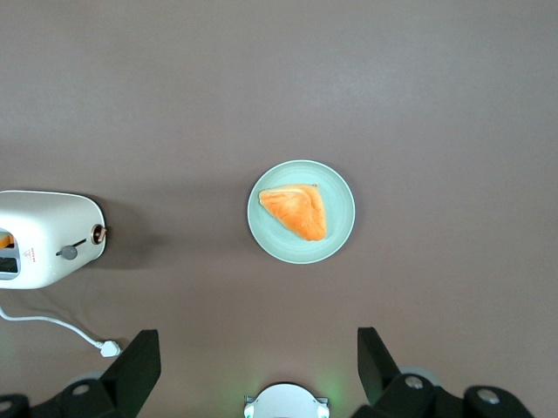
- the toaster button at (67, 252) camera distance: 535 mm
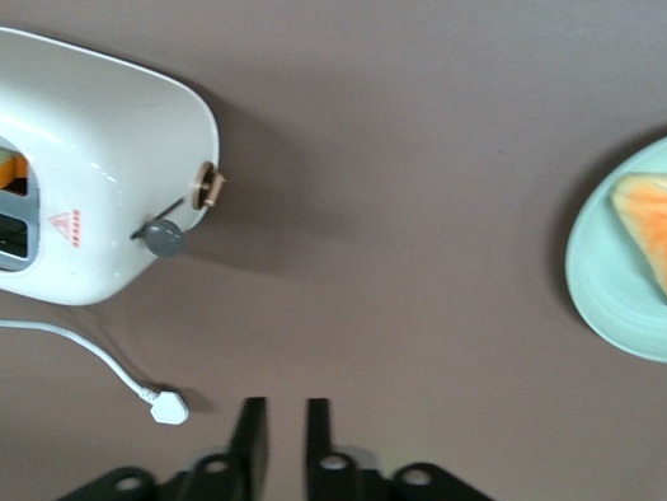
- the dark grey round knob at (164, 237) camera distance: 292 mm
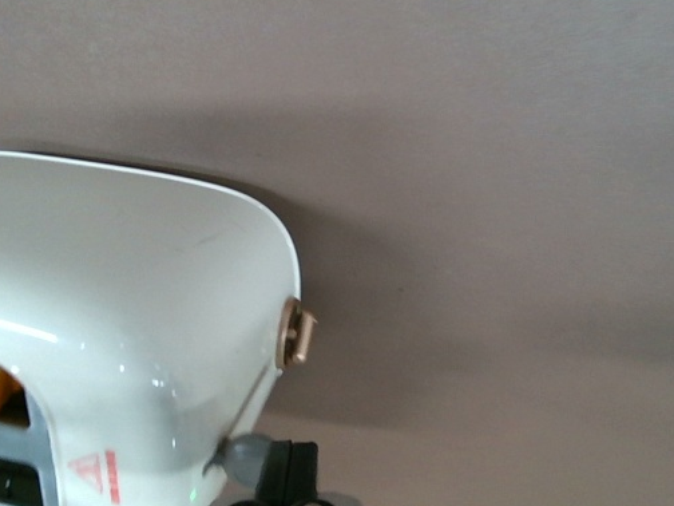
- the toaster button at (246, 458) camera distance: 183 mm
